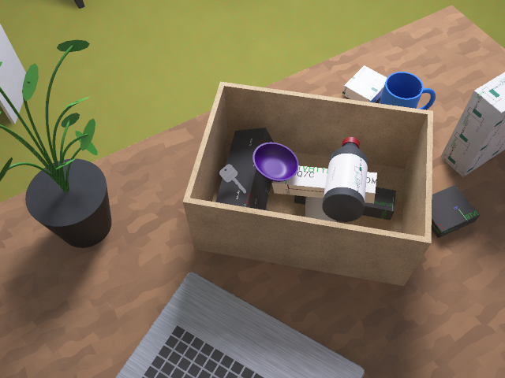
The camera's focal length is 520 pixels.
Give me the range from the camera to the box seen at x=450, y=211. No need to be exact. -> Estimated at 96 centimeters.
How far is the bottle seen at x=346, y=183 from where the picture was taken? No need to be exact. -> Around 80 centimeters.
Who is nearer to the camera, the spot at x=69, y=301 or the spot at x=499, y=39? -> The spot at x=69, y=301 is closer to the camera.
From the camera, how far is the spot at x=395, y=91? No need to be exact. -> Close to 109 centimeters.
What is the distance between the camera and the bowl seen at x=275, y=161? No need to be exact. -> I'd estimate 93 centimeters.
